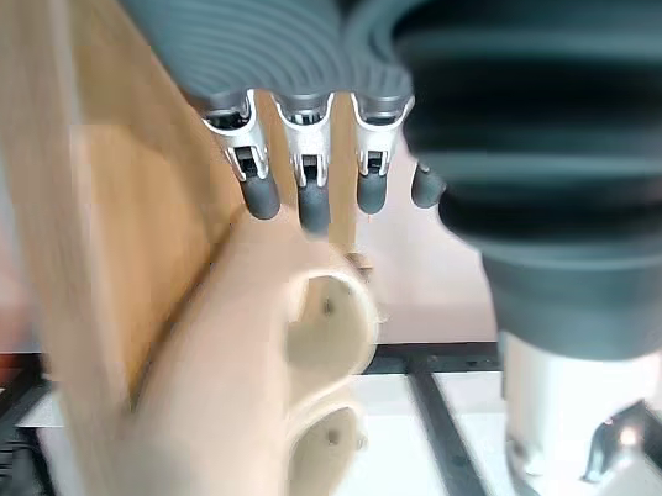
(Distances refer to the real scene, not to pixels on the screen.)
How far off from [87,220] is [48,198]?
0.101 ft

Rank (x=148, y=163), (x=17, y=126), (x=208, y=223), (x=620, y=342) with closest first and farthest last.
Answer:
(x=620, y=342) < (x=17, y=126) < (x=148, y=163) < (x=208, y=223)

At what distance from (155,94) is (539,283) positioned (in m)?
0.12

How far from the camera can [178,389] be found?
0.08m

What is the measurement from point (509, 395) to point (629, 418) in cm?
1.7

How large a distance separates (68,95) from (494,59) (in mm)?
99

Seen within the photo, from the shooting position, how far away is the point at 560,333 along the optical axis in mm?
50

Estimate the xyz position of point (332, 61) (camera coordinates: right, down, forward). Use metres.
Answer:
(0.000, -0.034, 0.069)

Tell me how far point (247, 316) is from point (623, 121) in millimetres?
88

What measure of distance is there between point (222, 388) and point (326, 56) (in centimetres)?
7.2

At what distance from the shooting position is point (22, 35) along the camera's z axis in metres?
0.09

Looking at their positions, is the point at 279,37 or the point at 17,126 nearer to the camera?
the point at 279,37

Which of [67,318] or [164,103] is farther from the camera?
[164,103]

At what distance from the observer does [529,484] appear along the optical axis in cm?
6.0

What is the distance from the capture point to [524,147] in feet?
0.14

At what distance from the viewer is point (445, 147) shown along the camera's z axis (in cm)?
5.1

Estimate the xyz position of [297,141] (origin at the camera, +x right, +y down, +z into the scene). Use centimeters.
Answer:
(-1.0, -3.1, 11.2)

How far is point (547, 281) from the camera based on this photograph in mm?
49

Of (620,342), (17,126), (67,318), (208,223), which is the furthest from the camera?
(208,223)

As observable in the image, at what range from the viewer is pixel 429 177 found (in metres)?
0.14

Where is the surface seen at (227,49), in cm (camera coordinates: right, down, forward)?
(-1.7, -3.3, 6.5)

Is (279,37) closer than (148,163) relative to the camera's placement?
Yes

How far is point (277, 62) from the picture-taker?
0.07 meters
